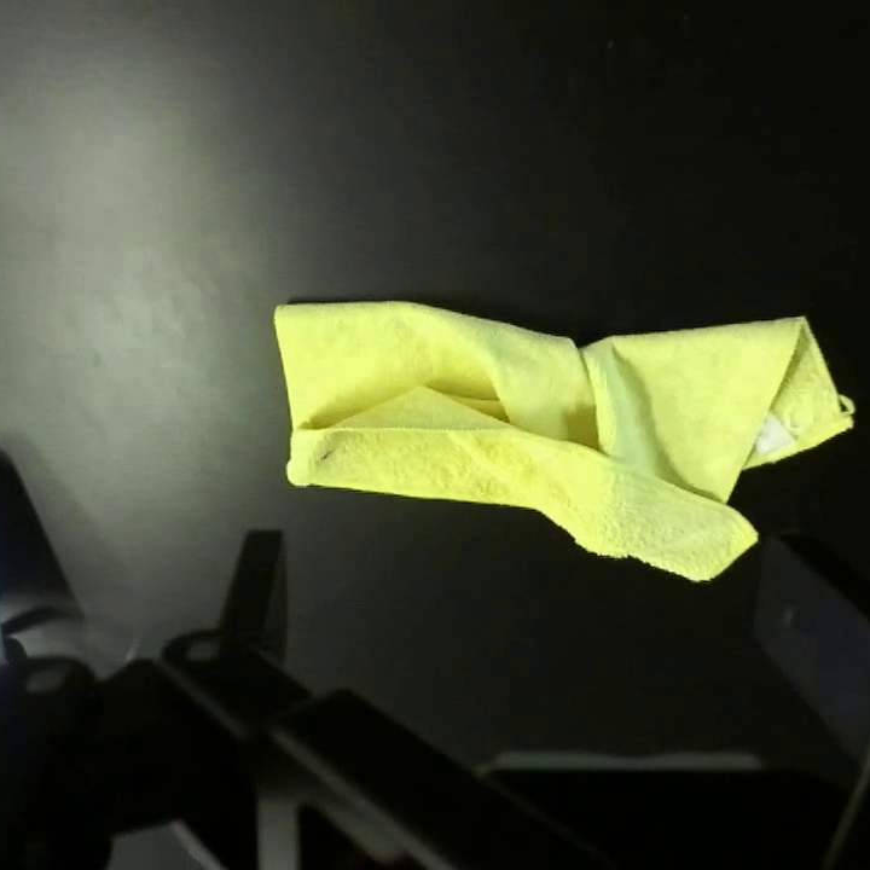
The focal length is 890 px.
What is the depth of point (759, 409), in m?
0.521
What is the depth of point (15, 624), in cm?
79.8
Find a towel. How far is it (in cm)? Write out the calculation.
Location: (535, 464)
Opposite edges: (292, 431), (807, 451)
Size in the image = √((807 - 292)² + (451 - 431)²) = 515 px
Physical size ≈ 32.4 cm
Distance from the camera = focal length × physical size / size in the image = 890 × 32.4 / 515 = 56.0 cm
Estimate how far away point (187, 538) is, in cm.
70.2
